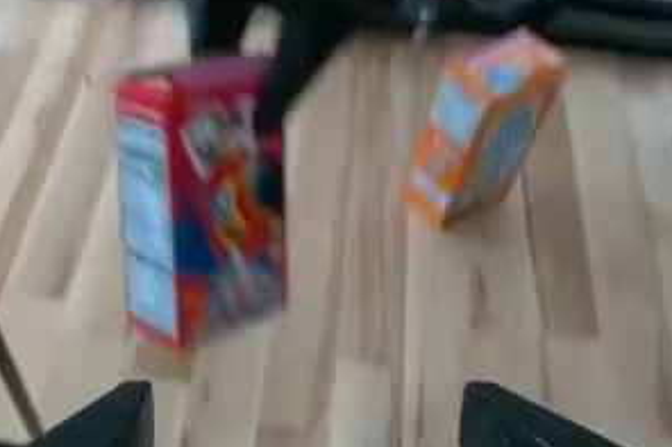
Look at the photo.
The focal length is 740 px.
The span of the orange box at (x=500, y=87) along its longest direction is 5.4 in.
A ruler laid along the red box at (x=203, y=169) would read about 4.9 in.
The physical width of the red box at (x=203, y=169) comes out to 3.0 in.
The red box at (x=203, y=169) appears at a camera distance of 12.4 in.
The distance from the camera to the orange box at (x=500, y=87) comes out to 17.4 in.
